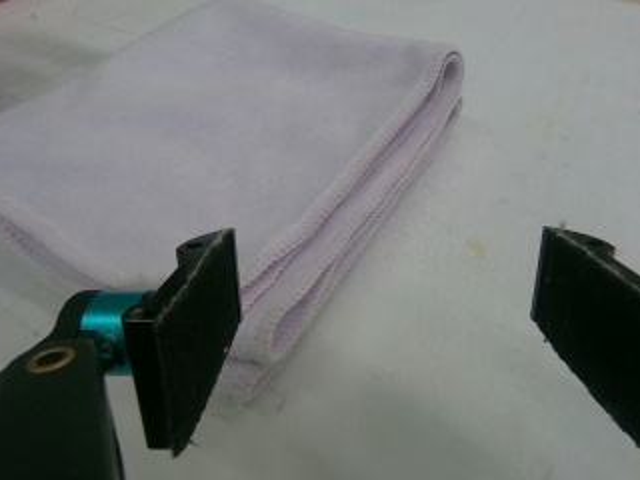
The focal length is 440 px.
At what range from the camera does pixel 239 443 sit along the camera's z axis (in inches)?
5.25

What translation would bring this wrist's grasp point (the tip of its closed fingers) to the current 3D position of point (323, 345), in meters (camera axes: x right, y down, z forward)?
(-0.013, 0.030, 0.041)

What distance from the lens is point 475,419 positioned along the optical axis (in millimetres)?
132

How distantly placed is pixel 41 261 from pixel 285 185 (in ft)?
0.30

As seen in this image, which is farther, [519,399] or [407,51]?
[407,51]

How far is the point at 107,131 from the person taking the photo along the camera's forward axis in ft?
0.62

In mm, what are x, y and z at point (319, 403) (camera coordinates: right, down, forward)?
(0, 52, 139)

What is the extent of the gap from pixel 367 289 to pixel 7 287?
0.480 feet

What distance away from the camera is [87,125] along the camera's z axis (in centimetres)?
19.2

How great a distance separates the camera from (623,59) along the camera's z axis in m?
0.27

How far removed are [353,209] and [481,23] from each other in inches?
9.56

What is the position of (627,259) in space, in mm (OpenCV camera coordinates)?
(123, 8, 168)

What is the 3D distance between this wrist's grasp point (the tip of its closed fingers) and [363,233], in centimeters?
6.2

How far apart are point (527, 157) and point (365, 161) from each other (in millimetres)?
98

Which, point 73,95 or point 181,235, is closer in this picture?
point 181,235

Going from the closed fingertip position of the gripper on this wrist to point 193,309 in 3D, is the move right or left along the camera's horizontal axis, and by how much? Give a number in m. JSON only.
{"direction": "left", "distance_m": 0.038}

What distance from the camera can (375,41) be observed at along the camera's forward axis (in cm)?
21.4

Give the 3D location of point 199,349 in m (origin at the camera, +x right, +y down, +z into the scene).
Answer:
(-0.022, 0.020, 0.082)

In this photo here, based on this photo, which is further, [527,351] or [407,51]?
[407,51]

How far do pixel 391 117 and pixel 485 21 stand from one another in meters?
0.20

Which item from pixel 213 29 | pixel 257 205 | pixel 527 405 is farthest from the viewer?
pixel 213 29

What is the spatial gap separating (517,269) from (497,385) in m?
0.05

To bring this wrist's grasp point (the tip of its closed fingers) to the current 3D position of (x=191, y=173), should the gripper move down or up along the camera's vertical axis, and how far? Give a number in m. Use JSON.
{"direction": "up", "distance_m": 0.033}

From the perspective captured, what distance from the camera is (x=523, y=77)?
0.870ft

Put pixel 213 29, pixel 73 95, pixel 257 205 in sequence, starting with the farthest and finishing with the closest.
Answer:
1. pixel 213 29
2. pixel 73 95
3. pixel 257 205

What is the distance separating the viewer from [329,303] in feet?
0.54

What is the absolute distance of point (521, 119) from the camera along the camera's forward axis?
0.771 feet
